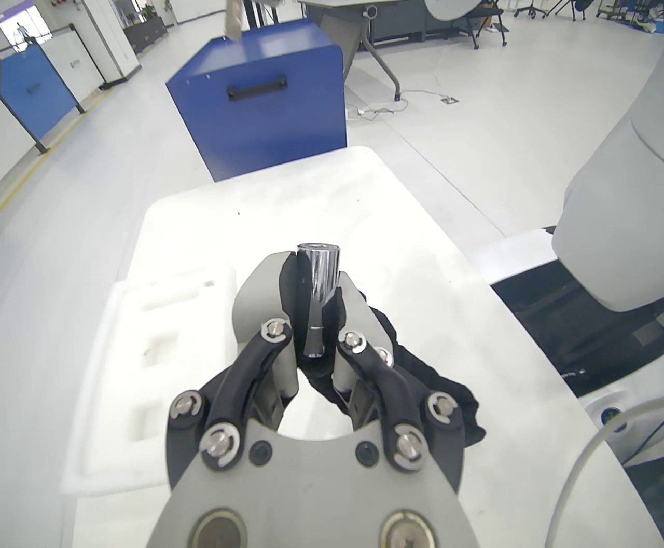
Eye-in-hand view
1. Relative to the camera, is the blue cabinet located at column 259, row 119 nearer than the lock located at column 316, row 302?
No
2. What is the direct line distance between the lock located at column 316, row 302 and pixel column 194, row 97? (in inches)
27.2
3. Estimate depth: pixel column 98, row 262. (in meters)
1.449
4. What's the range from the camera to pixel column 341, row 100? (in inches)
23.7
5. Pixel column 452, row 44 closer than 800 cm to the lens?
Yes
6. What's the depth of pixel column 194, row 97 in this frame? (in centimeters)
55.9
